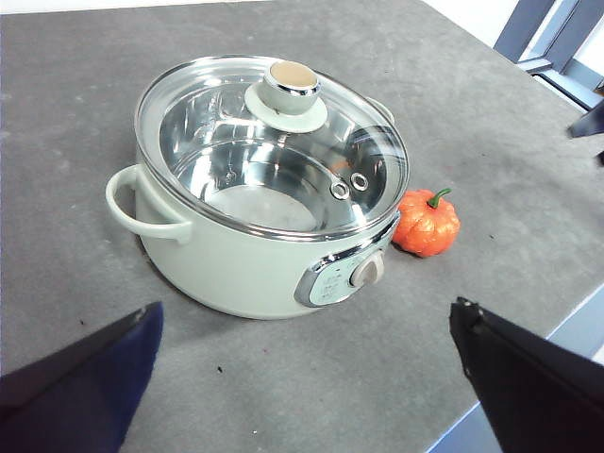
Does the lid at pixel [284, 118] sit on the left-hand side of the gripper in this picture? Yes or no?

yes

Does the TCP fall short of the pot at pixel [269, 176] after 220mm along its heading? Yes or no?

yes

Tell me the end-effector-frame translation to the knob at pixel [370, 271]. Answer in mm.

53mm right; 93mm down; 217mm forward

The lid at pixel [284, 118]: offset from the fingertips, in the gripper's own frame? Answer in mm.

20mm left; 33mm up; 237mm forward

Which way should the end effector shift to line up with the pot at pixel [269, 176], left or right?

left

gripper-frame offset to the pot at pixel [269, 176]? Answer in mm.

47mm left; 50mm down; 383mm forward

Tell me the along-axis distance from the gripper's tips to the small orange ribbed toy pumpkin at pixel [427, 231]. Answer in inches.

13.4in

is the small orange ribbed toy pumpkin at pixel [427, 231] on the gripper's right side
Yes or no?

yes

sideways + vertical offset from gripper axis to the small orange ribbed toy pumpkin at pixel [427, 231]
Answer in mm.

135mm right; 104mm down

